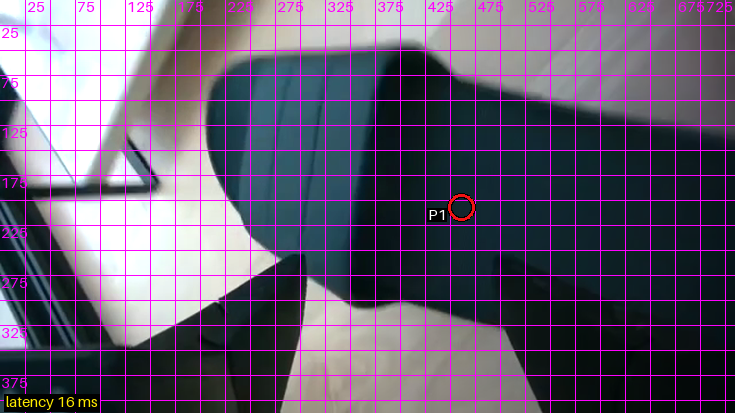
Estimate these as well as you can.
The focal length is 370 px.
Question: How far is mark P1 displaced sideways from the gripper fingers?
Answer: right 25 mm

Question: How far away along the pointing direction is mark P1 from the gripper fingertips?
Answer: 41 mm

